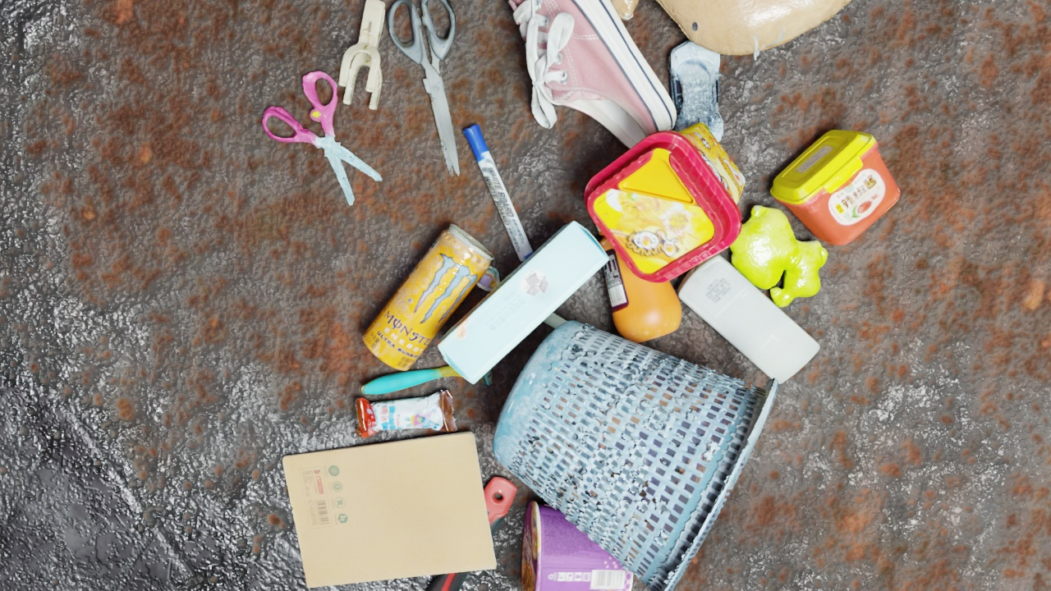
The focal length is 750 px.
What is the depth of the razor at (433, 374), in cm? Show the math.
Opposite edges: (362, 386), (490, 373)
Actual span across the view: about 13.1 cm
Span in the image = sqrt((490 - 362)^2 + (386 - 373)^2) = 129 px
Distance = focal length * actual span / span in the image = 750 * 13.1 / 129 = 76.2 cm
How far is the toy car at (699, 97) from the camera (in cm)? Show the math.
Opposite edges: (684, 42), (720, 141)
Actual span across the view: about 10.2 cm
Span in the image = sqrt((720 - 684)^2 + (141 - 42)^2) = 105 px
Distance = focal length * actual span / span in the image = 750 * 10.2 / 105 = 72.9 cm
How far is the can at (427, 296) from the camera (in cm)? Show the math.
Opposite edges: (473, 237), (379, 359)
Actual span across the view: about 15.2 cm
Span in the image = sqrt((473 - 379)^2 + (359 - 237)^2) = 154 px
Distance = focal length * actual span / span in the image = 750 * 15.2 / 154 = 74.0 cm
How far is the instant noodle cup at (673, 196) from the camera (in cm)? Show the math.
Opposite edges: (605, 239), (725, 151)
Actual span across the view: about 13.4 cm
Span in the image = sqrt((725 - 605)^2 + (239 - 151)^2) = 149 px
Distance = focal length * actual span / span in the image = 750 * 13.4 / 149 = 67.4 cm
